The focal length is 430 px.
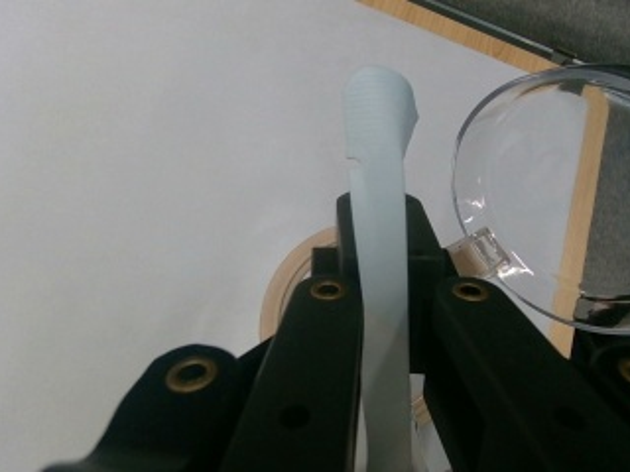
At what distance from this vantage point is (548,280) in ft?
0.46

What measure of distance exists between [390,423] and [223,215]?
0.20m

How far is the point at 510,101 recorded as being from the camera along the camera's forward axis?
0.12 metres

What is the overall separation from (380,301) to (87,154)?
23.9 cm

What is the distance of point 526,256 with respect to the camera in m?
0.15

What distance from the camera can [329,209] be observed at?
26.6 cm

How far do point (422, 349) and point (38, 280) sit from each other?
23.0 centimetres

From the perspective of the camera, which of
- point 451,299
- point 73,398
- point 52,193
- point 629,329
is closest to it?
point 451,299

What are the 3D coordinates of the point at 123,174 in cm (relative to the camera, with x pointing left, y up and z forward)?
(11.2, 3.7, 26.0)

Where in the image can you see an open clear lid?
(609,197)

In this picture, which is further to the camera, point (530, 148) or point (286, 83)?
point (286, 83)

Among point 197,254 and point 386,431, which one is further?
point 197,254

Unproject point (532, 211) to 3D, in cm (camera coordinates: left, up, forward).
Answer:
(-7.3, 0.8, 13.8)

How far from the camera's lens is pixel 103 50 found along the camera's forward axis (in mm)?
282

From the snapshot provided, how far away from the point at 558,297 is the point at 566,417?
0.327ft

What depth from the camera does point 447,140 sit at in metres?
0.29

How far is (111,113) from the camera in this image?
27.0cm

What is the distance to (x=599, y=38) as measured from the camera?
1140mm
